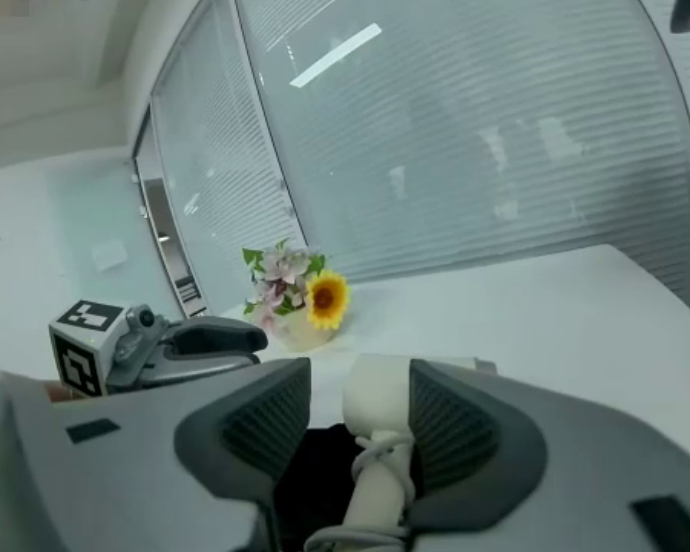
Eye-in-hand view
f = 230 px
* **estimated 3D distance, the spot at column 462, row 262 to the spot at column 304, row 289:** 38.7 cm
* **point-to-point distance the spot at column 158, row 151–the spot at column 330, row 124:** 148.2 cm
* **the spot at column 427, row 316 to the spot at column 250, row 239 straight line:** 79.4 cm
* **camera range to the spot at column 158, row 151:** 121.6 cm
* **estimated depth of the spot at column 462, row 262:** 52.9 cm
